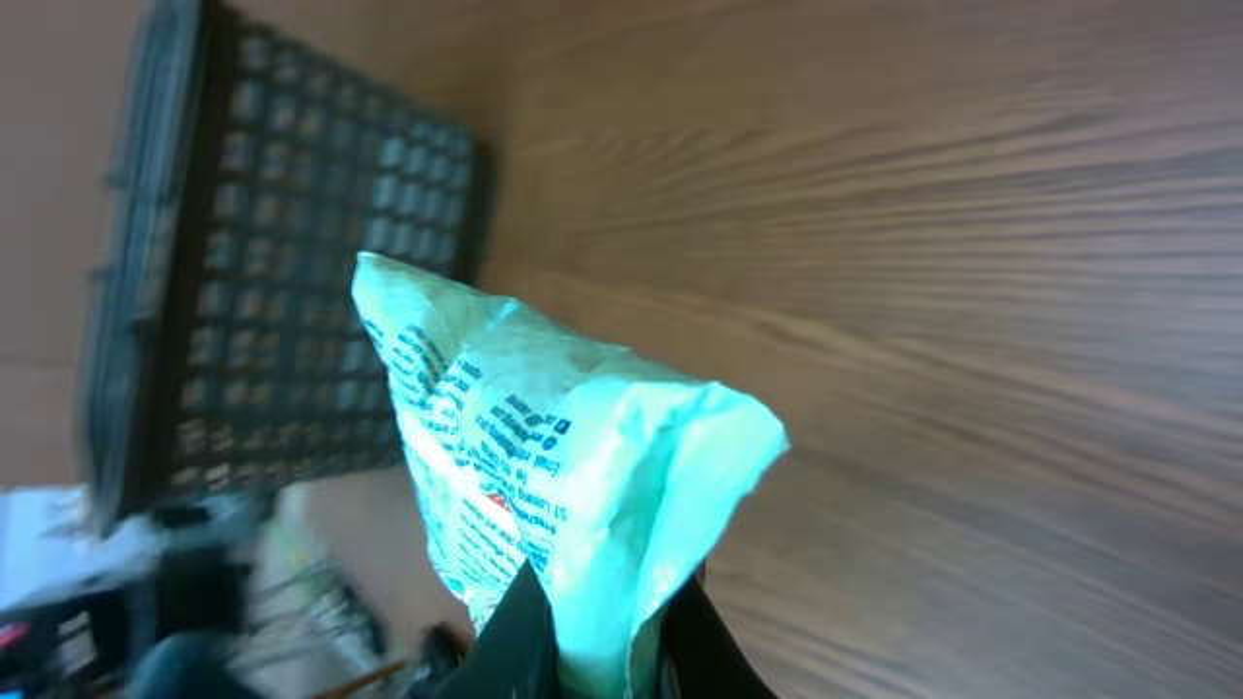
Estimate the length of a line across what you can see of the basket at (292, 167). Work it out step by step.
Actual size ~ 34.8 cm
Edges: (243, 488), (325, 59)
Size in the image = sqrt((325 - 243)**2 + (488 - 59)**2) = 437 px
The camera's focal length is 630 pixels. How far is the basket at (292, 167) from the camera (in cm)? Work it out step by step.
Distance from the camera = focal length * actual size / size in the image = 630 * 34.8 / 437 = 50.2 cm
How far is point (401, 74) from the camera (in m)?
0.831
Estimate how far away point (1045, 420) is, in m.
0.290
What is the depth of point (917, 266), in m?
0.338
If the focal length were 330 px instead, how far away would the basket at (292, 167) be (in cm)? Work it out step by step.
Distance from the camera = focal length * actual size / size in the image = 330 * 34.8 / 437 = 26.3 cm
